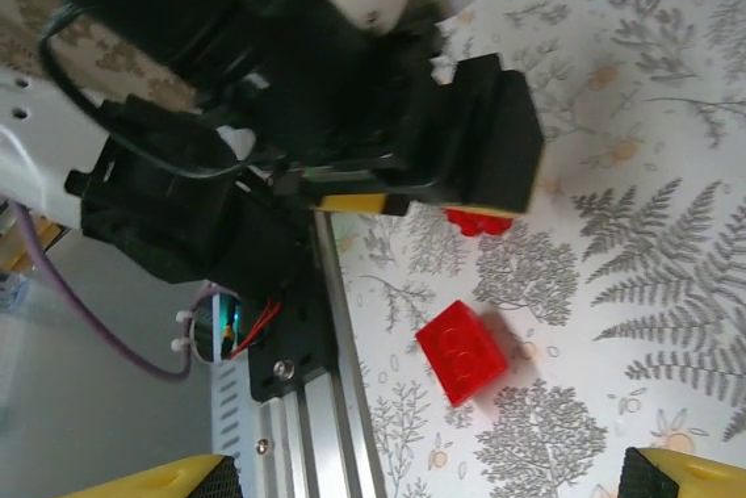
**Question:** During a right-to-left gripper sweep in the camera's view, is the aluminium rail near column 309, row 465 reached after or before the gripper's present spot?
**Answer:** After.

**Question:** In 'from the camera, the aluminium rail near column 309, row 465 is on the ___ of the red brick near column 462, row 351', which option is incorrect, right or left?
**Answer:** Right.

